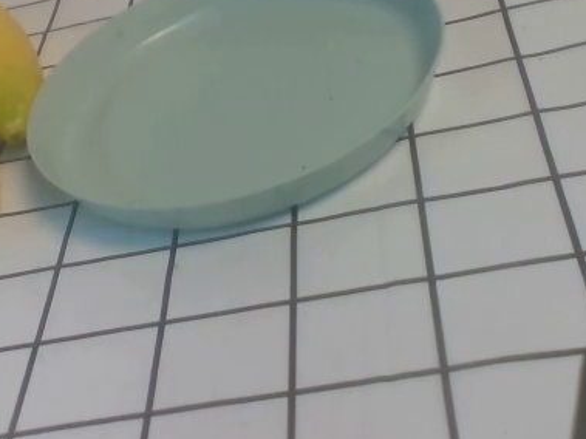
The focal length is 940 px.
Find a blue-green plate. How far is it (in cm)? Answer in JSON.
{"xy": [260, 81], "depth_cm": 44.3}
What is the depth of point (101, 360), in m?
0.338
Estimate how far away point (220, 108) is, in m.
0.434
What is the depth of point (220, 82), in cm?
45.1
